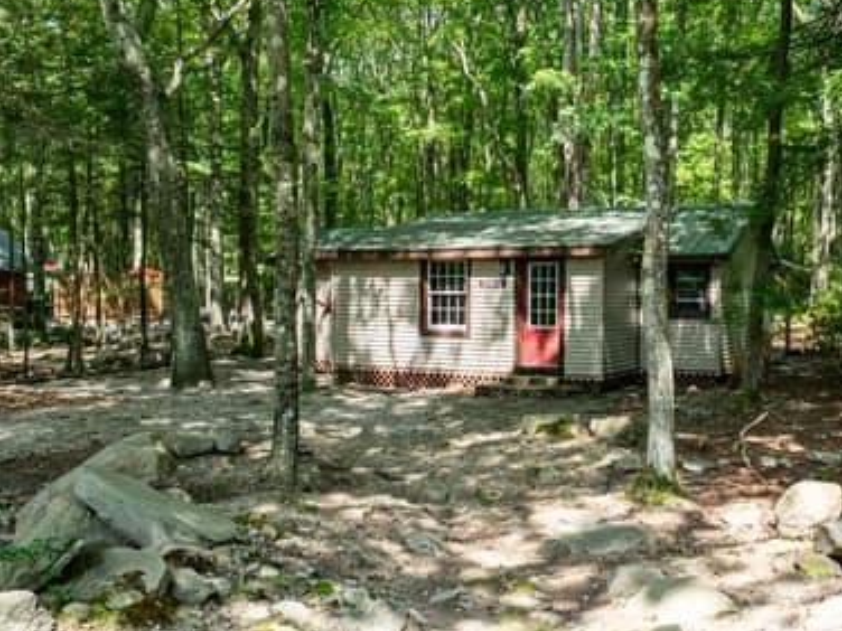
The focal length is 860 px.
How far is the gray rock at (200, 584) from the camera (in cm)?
564.5
